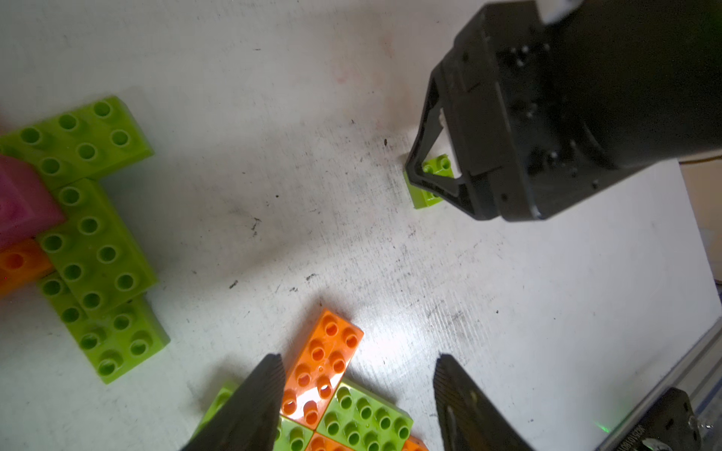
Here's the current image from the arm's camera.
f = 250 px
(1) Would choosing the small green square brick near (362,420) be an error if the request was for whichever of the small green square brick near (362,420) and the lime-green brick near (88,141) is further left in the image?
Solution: Yes.
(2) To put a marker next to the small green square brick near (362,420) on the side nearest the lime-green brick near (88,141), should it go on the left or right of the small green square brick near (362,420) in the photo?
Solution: Left.
